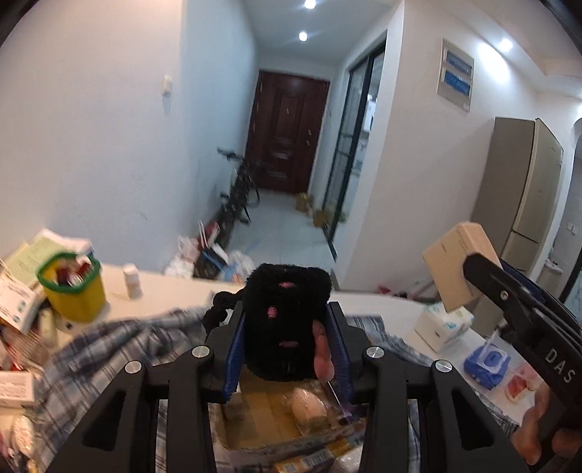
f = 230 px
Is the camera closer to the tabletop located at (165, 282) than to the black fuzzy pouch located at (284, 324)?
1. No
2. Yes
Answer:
1.
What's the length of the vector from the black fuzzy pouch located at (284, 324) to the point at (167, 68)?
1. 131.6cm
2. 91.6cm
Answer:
1.
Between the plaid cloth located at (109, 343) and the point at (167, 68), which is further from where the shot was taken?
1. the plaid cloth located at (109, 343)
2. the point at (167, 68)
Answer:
2.
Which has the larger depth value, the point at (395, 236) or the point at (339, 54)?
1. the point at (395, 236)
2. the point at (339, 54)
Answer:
2.
